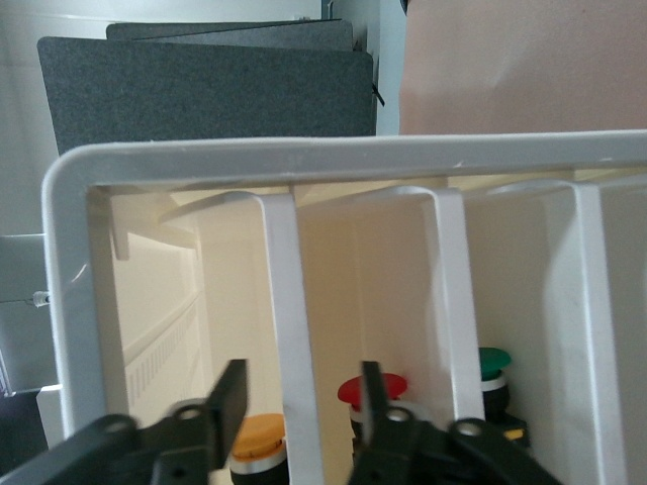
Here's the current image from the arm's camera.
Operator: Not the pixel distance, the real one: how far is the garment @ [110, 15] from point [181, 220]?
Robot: This photo doesn't show any garment.
